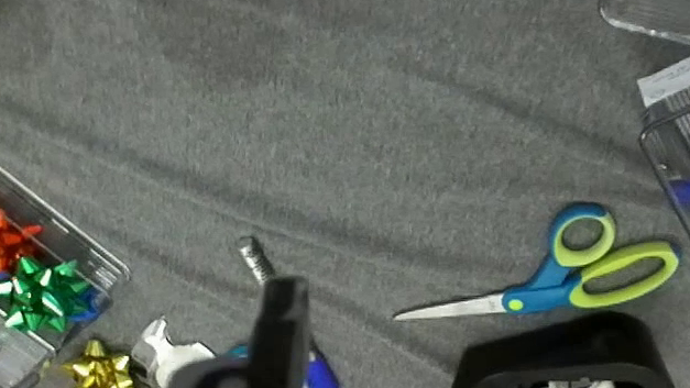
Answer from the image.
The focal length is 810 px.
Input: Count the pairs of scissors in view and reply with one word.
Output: One
Input: Give me the range from the camera to the spot at x=544, y=358. (Unit: inches) Roughly is fine. Leave out the unit.
Output: 22
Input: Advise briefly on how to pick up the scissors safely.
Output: Grip the handles, not the blades.
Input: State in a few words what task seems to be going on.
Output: Sorting or tidying gift-wrapping supplies.
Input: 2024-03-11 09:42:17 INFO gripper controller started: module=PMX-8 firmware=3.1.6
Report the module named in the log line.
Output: PMX-8
Input: Estimate the distance that separates point x=181, y=230 and point x=59, y=33. (Unit: inches) Roughly is fine. Leave out the unit.
Output: 6
Input: From this vantage point, how far off is point x=3, y=219? (Unit: inches) Roughly is fine. Leave out the unit.
Output: 24
